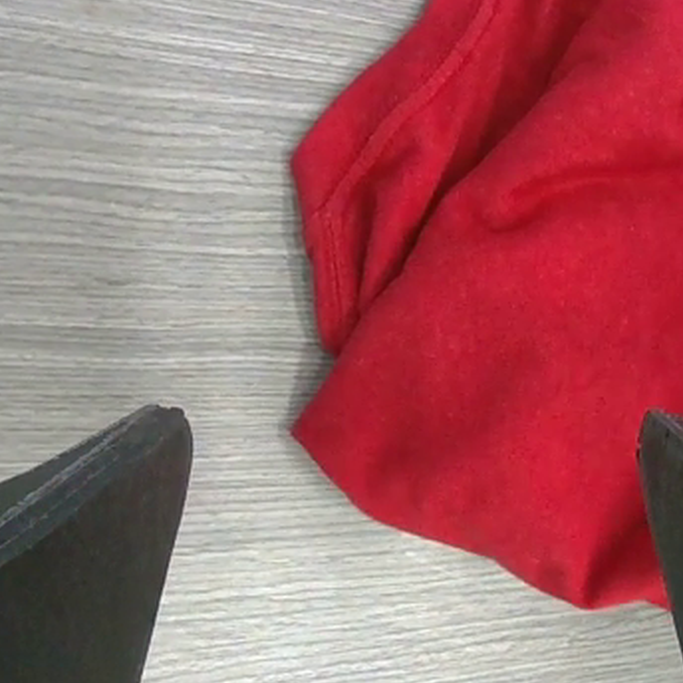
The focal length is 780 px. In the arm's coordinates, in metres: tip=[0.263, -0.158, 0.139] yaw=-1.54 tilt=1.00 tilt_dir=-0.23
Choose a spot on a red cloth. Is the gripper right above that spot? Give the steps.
Red cloth: at (576, 225)
Spot straight below the gripper: (279, 415)
Error right in the picture ≈ 0.097 m
Error up in the picture ≈ 0.066 m
Picture right, in the arm's axes = (cos(yaw), sin(yaw)) = (cos(-1.54), sin(-1.54)) = (0.031, -1.000)
Picture up, in the arm's axes = (-sin(yaw), cos(yaw)) = (1.000, 0.031)
Move = error right × picture right + error up × picture up = 0.097 × (0.031, -1.000) + 0.066 × (1.000, 0.031) = (0.069, -0.095) m
New position = tip + move = (0.263, -0.158) + (0.069, -0.095) = (0.332, -0.253) m
Distance to move = √(0.069² + (-0.095)²) = 0.117 m
Lined up (within 0.02 m)? 0.117 ≥ 0.02, so no
